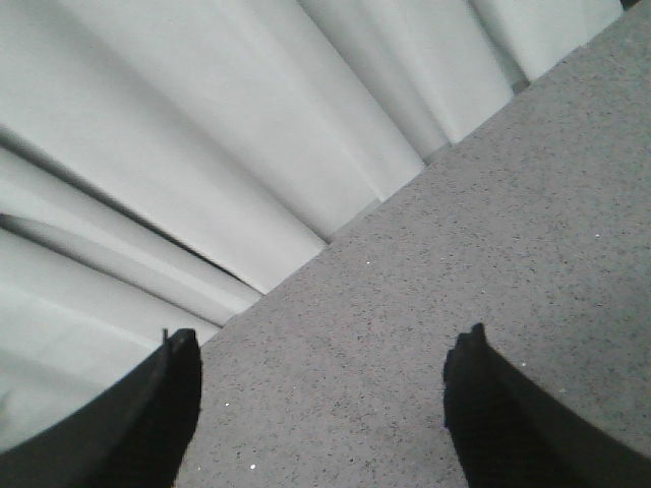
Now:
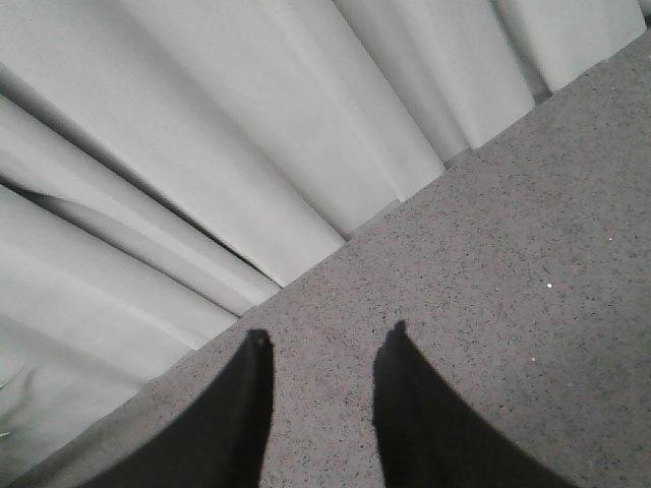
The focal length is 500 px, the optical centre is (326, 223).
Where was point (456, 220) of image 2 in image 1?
[438, 219]
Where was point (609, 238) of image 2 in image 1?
[596, 234]
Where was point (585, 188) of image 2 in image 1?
[569, 182]
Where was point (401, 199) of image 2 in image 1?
[381, 199]
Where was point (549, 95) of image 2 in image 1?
[527, 84]
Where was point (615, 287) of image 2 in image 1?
[604, 285]
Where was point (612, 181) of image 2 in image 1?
[596, 174]
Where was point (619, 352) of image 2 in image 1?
[611, 354]
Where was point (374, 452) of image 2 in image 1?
[365, 466]
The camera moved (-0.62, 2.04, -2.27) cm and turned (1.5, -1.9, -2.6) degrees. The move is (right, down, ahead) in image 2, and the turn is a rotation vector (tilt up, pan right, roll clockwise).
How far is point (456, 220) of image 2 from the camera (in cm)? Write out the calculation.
Same point in image 1: (438, 219)
Lens distortion: small
Corrected for the turn = (438, 219) rotated by (-1.5, 1.9, 2.6) degrees = (455, 238)
Disparity in y = 238 - 220 = 18 px
Pixels from centre = 238 - 223 = 15 px
Depth = (focal length × move down - pixels from centre × move ahead) / disparity = (500 × 2.04 - 15 × (-2.27)) / 18 = (1020 - (-34.05)) / 18 = 1054.05 / 18 = 58.6 cm
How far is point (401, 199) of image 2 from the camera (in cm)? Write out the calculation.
Same point in image 1: (381, 199)
Lens distortion: small
Corrected for the turn = (381, 199) rotated by (-1.5, 1.9, 2.6) degrees = (399, 215)
Disparity in y = 215 - 199 = 16 px
Pixels from centre = 215 - 223 = -8 px
Depth = (focal length × move down - pixels from centre × move ahead) / disparity = (500 × 2.04 - (-8) × (-2.27)) / 16 = (1020 - 18.16) / 16 = 1001.84 / 16 = 62.6 cm
